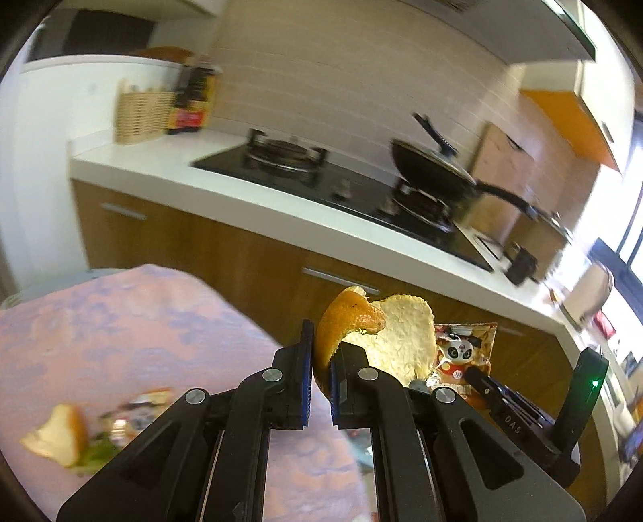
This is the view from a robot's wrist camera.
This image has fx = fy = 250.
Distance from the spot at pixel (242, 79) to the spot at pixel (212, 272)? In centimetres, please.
~74.9 cm.
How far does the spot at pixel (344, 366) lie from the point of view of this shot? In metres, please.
~0.082 m.
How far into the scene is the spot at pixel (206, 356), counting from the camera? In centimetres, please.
~25.3 cm.
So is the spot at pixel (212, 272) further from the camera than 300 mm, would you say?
Yep.
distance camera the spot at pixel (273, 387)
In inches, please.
~2.7 in.
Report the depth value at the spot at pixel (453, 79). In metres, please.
~0.637 m.
